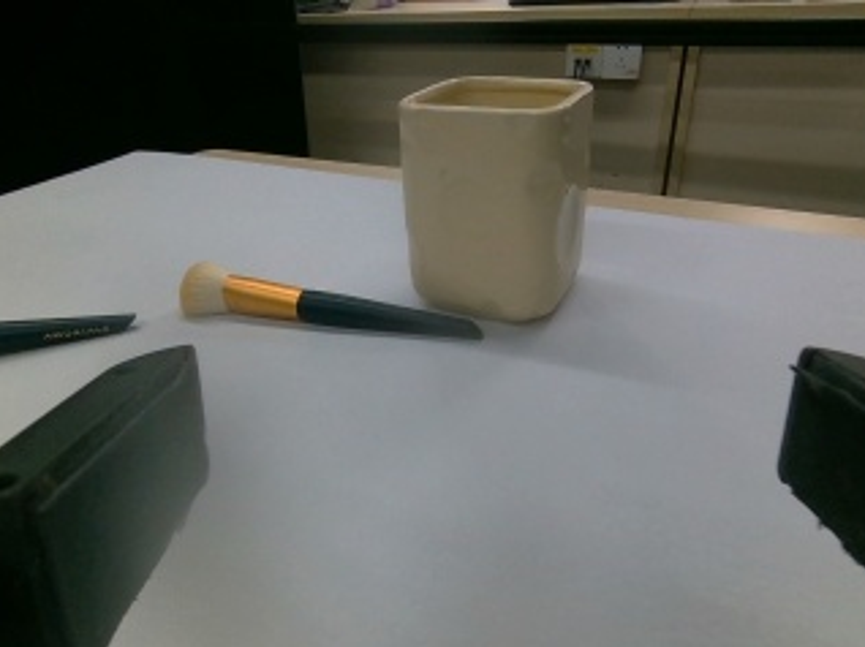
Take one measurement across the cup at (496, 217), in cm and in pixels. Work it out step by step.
True size ≈ 13.4 cm
Edges: (496, 77), (496, 319)
Size in the image = 319 − 77 = 242 px
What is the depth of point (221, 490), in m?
0.220
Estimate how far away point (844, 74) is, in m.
1.202
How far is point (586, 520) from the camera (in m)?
0.200
